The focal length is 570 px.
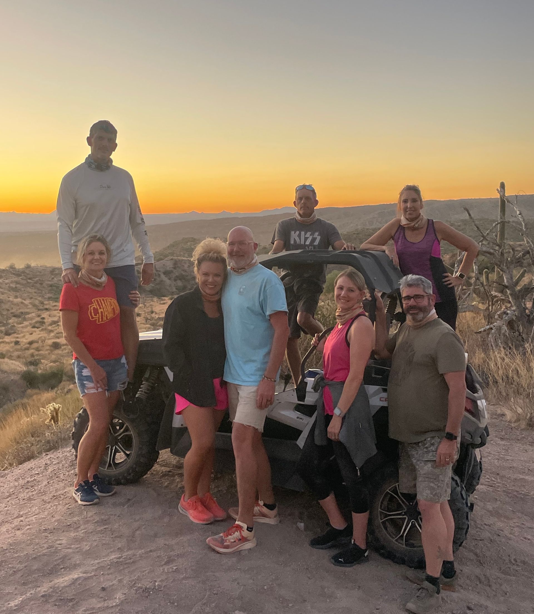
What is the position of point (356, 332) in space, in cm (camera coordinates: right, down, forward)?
(55, 16, 354)

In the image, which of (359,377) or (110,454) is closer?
(359,377)

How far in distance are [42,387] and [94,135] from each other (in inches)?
705

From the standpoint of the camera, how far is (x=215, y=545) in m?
3.77

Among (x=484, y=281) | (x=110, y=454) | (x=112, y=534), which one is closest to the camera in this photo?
(x=112, y=534)

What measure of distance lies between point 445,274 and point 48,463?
461 centimetres

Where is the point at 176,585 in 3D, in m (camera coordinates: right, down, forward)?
(-0.54, 1.65, 3.41)

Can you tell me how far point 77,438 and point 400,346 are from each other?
3.09 m

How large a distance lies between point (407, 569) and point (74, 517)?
250 cm

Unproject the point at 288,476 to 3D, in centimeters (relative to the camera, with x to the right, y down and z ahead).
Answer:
(16, 122, 413)

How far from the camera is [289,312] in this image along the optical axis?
226 inches

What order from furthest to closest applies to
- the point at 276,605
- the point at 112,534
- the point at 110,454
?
the point at 110,454, the point at 112,534, the point at 276,605

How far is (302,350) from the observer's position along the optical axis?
30.6ft

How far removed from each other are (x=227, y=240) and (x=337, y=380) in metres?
1.33

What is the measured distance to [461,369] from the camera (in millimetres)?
3238

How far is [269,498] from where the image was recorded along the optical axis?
424cm

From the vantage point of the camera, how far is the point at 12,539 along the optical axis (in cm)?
414

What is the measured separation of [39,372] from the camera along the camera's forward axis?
71.0ft

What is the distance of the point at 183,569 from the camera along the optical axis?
3572 millimetres

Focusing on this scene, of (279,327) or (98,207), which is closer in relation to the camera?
(279,327)

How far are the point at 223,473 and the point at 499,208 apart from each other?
1115 cm

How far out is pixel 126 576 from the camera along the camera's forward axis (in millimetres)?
3520

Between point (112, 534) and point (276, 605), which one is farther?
point (112, 534)
